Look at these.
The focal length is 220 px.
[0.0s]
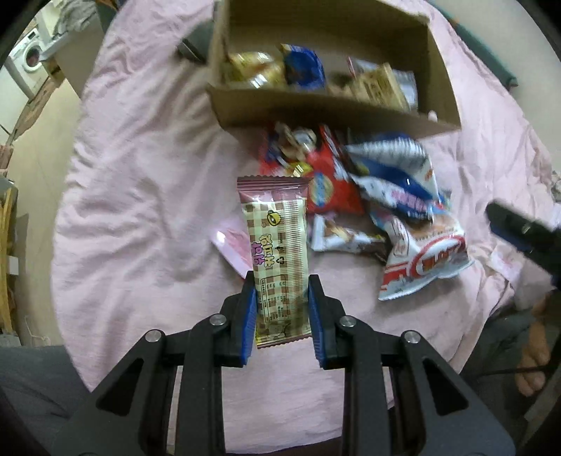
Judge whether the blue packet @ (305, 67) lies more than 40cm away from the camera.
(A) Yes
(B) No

(B) No

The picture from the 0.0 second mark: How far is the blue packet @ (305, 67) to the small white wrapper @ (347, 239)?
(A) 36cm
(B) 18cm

(B) 18cm

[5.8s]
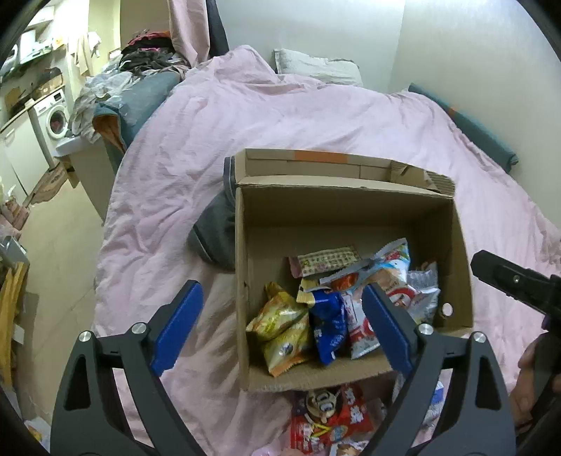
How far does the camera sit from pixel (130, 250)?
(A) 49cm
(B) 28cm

(B) 28cm

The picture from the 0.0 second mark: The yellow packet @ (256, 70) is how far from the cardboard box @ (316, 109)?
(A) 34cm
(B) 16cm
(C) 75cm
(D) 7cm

(D) 7cm

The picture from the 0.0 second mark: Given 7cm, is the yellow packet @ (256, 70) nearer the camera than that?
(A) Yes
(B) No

(B) No

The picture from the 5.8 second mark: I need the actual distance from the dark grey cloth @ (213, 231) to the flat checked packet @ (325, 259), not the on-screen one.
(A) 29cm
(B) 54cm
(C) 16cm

(C) 16cm

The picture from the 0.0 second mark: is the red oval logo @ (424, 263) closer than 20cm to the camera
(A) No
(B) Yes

(B) Yes

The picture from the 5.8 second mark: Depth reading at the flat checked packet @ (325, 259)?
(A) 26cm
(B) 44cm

(A) 26cm

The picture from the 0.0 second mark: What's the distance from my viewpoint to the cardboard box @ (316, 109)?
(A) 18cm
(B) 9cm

(A) 18cm

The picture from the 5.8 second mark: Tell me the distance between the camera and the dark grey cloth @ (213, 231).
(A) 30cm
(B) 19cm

(A) 30cm

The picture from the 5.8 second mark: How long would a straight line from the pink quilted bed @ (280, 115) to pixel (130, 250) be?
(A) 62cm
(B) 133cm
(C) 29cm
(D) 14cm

(A) 62cm

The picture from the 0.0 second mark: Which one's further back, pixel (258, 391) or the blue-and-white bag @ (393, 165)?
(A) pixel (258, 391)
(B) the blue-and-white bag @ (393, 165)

(B) the blue-and-white bag @ (393, 165)

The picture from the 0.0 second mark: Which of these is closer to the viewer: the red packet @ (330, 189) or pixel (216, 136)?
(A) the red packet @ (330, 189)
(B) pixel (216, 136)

(A) the red packet @ (330, 189)

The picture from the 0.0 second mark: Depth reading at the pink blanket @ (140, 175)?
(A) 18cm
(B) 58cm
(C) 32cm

(A) 18cm

